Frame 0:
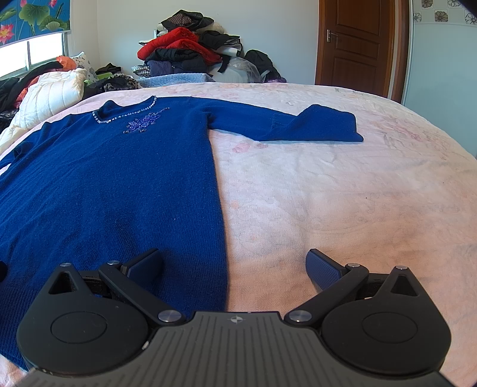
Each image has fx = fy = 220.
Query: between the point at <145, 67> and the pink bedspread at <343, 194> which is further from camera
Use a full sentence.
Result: Seen from the camera, of the point at <145, 67> and the pink bedspread at <343, 194> the further one is the point at <145, 67>.
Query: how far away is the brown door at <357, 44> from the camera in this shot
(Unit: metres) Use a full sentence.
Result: In camera coordinates, the brown door at <357, 44> has a depth of 1.66 m.
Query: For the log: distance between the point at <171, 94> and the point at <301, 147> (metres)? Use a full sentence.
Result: The distance separating the point at <171, 94> and the point at <301, 147> is roughly 0.43 m.
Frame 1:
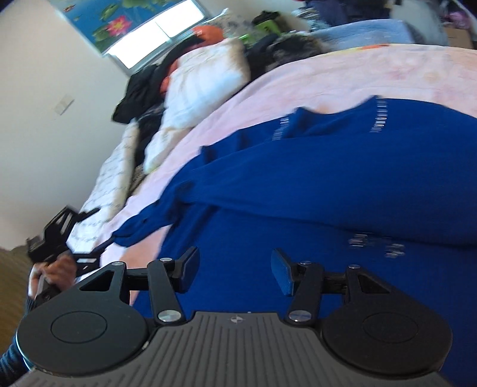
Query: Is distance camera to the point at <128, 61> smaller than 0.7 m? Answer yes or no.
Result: No.
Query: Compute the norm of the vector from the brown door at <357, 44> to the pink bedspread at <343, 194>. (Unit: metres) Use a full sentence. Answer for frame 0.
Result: Between the brown door at <357, 44> and the pink bedspread at <343, 194>, the distance is 2.47 m.
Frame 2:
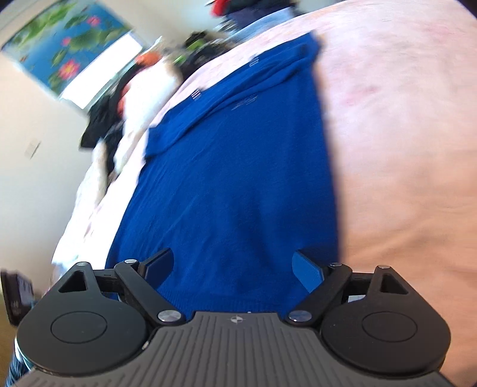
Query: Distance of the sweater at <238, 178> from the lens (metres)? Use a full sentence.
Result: The z-distance from the camera to the sweater at <238, 178> is 0.25 m.
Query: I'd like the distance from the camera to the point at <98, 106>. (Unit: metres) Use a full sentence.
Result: The point at <98, 106> lies at roughly 1.00 m from the camera.
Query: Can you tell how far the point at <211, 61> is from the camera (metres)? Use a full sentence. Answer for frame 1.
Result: The point at <211, 61> appears at a camera distance of 0.56 m.
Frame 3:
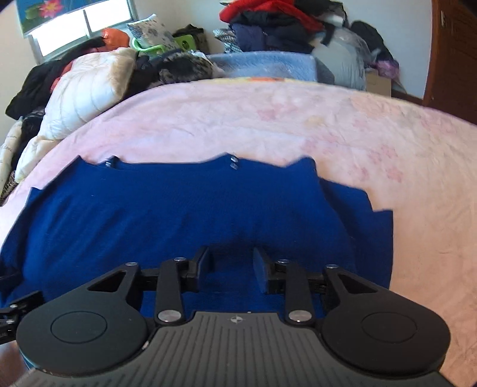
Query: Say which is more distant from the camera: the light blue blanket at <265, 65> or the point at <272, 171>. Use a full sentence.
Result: Of the pair the light blue blanket at <265, 65> and the point at <272, 171>, the one farther out is the light blue blanket at <265, 65>.
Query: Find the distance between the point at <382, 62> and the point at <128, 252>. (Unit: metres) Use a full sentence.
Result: In the real scene, the point at <382, 62> and the point at <128, 252> are separated by 1.83 m, point to point.
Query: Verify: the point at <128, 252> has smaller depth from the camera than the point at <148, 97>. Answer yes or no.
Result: Yes.
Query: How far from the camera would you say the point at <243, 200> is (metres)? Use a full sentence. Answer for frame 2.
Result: The point at <243, 200> sits 0.23 m from the camera.
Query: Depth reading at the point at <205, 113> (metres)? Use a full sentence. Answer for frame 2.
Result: The point at <205, 113> is at a depth of 0.41 m.
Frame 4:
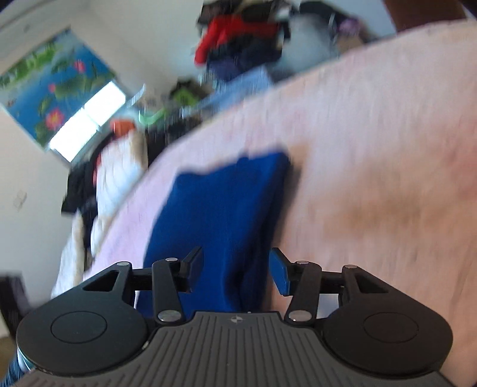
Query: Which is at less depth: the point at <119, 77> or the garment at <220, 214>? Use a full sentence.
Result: Out of the point at <119, 77> and the garment at <220, 214>, closest to the camera is the garment at <220, 214>.
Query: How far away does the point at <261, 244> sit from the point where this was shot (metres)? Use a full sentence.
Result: The point at <261, 244> sits 0.22 m from the camera.
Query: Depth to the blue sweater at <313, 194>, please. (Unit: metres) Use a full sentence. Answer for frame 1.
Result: The blue sweater at <313, 194> sits 0.22 m from the camera.
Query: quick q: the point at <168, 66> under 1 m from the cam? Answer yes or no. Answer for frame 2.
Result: Yes.
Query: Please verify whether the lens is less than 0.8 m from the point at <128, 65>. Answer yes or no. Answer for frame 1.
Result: No.
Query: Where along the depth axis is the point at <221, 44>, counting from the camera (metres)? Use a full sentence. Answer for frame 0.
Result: Looking through the camera, the point at <221, 44> is about 1.51 m away.
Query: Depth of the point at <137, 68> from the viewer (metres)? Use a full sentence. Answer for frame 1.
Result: The camera sees the point at <137, 68> at a depth of 1.63 m.
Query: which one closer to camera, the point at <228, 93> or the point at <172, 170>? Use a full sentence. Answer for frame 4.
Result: Measured from the camera, the closer of the point at <228, 93> and the point at <172, 170> is the point at <172, 170>.
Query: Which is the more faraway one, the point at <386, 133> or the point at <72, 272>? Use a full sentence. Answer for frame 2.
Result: Of the point at <386, 133> and the point at <72, 272>, the one with the larger depth is the point at <386, 133>.
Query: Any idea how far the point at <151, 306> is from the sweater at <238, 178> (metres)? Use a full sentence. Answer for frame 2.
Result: The 3D distance between the point at <151, 306> and the sweater at <238, 178> comes to 0.20 m.
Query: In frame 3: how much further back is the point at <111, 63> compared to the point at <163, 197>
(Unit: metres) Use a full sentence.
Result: The point at <111, 63> is more remote from the camera than the point at <163, 197> by 0.22 m.
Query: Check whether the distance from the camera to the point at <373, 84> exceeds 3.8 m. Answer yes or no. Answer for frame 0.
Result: No.
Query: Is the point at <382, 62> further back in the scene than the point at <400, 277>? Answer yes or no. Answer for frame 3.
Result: Yes.
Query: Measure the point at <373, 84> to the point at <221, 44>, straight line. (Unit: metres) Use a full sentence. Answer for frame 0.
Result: Between the point at <373, 84> and the point at <221, 44>, the distance is 1.68 m.
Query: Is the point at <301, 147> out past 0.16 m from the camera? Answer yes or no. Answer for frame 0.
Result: Yes.
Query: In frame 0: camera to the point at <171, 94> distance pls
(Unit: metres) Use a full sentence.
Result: The distance from the camera to the point at <171, 94> is 0.53 m.
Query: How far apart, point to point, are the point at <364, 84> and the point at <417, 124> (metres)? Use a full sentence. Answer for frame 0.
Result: The distance of the point at <364, 84> from the point at <417, 124> is about 2.05 m.
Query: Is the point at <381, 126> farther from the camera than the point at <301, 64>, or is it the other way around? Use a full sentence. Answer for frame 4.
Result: As for the point at <381, 126> and the point at <301, 64>, the farther away is the point at <301, 64>.
